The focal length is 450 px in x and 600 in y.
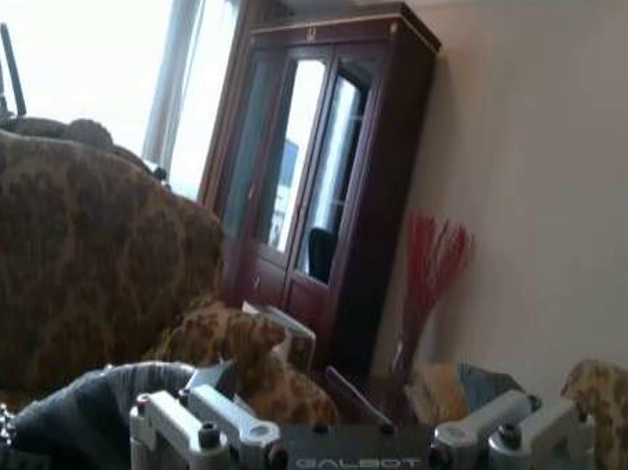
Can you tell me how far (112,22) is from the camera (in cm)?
345.4

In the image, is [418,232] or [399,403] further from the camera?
[418,232]

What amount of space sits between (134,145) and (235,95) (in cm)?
87.8

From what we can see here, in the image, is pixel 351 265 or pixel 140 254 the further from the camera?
pixel 351 265

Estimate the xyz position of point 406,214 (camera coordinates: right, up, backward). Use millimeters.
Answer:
(592, 100, -2862)

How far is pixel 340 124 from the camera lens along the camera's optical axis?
288.0 cm

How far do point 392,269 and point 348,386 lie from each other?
89.5 centimetres

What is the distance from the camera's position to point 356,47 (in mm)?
2803

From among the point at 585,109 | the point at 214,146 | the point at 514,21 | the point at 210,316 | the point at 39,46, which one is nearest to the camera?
the point at 210,316

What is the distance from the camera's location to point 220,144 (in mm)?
3839

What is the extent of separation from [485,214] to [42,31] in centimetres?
313.4

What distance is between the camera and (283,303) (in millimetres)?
2955

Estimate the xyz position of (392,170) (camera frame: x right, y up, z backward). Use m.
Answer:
(0.485, 0.299, -2.750)

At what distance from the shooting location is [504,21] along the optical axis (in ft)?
8.509

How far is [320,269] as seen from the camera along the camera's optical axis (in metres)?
2.825

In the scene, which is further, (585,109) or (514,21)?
(514,21)

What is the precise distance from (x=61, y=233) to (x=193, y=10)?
267.4cm

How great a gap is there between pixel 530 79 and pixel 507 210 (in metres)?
0.558

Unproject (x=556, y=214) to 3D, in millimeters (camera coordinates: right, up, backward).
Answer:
(1209, 78, -2206)

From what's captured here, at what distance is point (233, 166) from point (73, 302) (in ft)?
8.008

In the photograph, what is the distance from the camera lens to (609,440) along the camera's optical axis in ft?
5.317

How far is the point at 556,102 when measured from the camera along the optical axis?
7.532 ft

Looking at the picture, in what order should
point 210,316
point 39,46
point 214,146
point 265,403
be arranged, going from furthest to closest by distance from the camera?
point 214,146 → point 39,46 → point 210,316 → point 265,403
